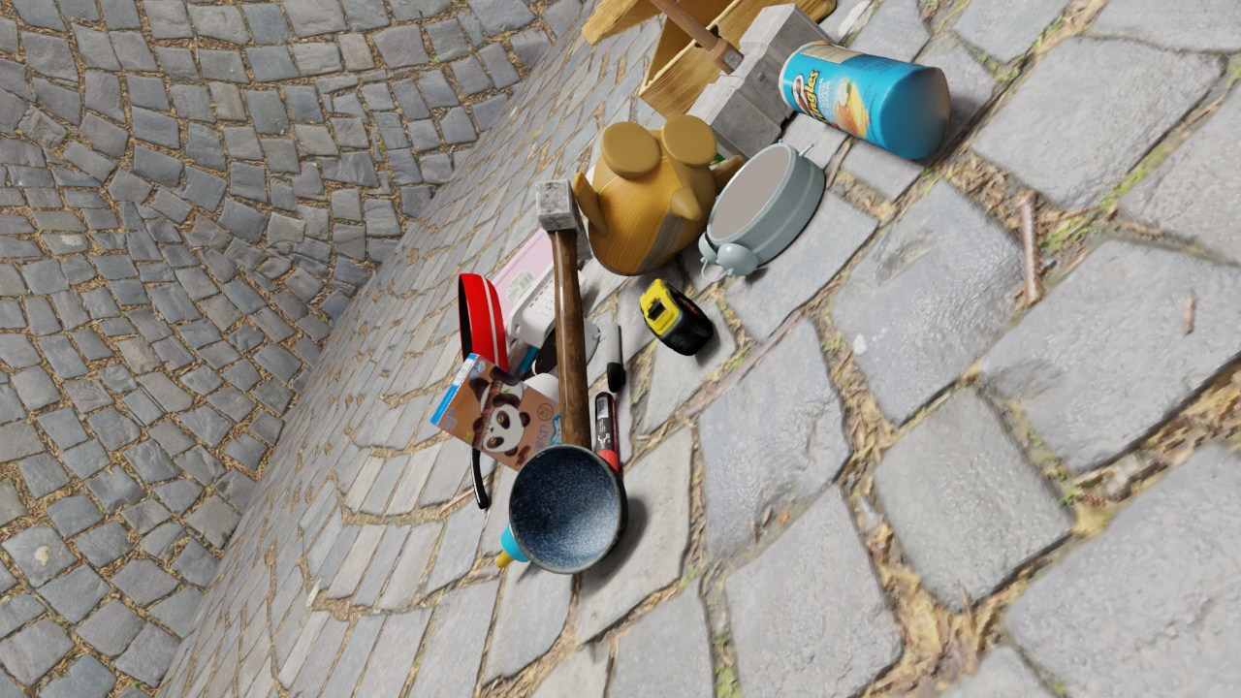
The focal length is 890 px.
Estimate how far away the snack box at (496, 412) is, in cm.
96.3
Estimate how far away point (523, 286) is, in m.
1.339
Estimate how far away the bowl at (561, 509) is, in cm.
80.8
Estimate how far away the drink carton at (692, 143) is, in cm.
112.0
